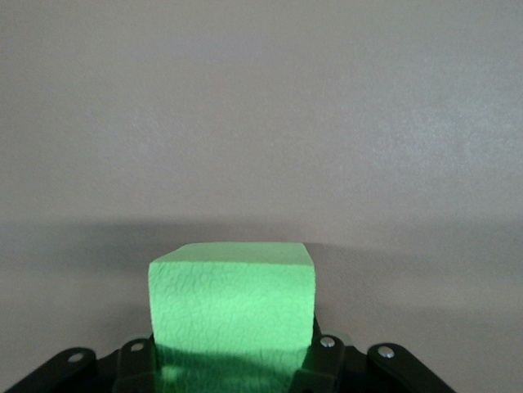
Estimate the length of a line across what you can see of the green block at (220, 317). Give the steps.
Real size ≈ 5.6 cm
Edge pixels: (151, 317), (312, 317)
Apparent size = 312 - 151 = 161 px
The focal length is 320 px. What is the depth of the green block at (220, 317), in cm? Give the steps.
Distance = focal length × real size / apparent size = 320 × 5.6 / 161 = 11.1 cm
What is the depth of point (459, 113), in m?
0.17
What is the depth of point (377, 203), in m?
0.18
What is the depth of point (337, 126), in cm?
18.0
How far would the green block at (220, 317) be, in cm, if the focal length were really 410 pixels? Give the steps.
Distance = focal length × real size / apparent size = 410 × 5.6 / 161 = 14.3 cm
